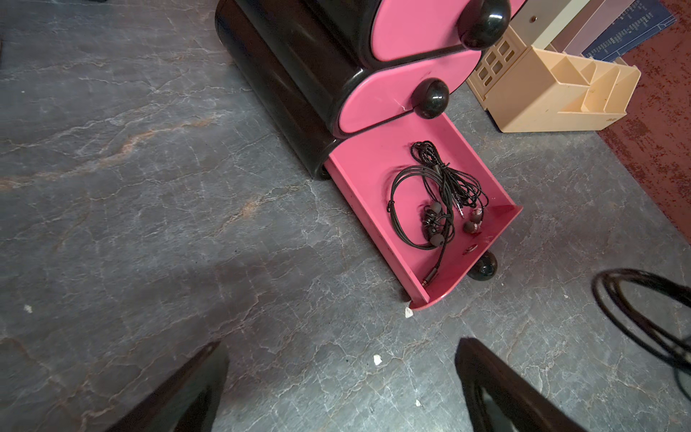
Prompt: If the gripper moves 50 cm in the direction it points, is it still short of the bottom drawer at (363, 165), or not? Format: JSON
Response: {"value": false}

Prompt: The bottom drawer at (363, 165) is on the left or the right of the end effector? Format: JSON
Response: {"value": "right"}

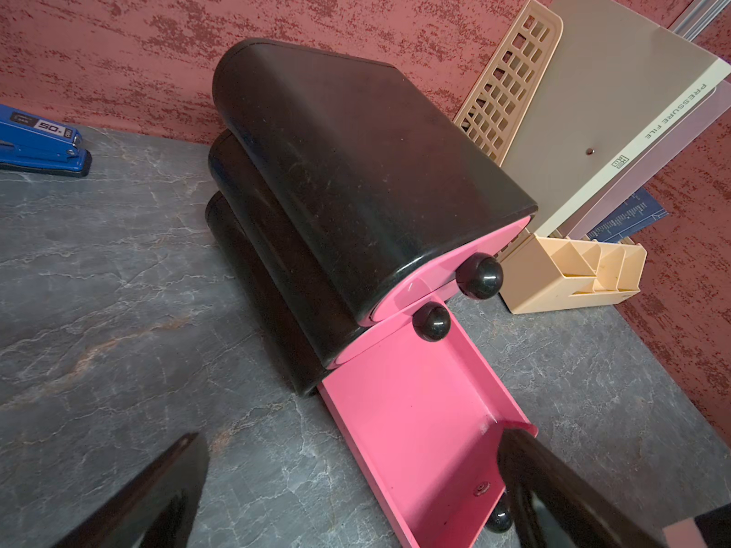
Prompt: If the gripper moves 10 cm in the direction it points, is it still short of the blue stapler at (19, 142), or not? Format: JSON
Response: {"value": true}

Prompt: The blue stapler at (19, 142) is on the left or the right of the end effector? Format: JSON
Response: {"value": "left"}

